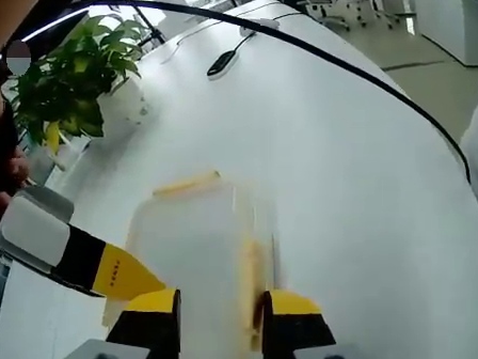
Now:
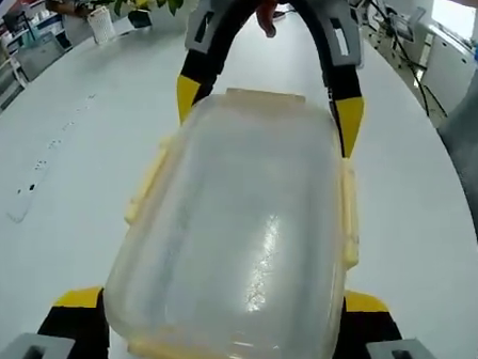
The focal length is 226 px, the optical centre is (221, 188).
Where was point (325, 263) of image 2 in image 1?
moved
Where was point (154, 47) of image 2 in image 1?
[97, 187]
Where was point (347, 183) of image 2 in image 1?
moved
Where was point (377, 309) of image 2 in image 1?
on the gripper
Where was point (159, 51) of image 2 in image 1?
[99, 199]
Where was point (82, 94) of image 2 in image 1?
hidden
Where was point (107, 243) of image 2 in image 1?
out of view
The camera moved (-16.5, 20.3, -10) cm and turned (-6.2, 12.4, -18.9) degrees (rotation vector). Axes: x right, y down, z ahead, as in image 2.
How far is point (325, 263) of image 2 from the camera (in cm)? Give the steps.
Same point in image 1: it moved, so can't triangulate
Depth by eye ≈ 8.4 cm
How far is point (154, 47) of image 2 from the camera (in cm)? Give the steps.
Same point in image 1: (97, 187)
Lens distortion: too large to triangulate
Depth by eye ≈ 46.4 cm
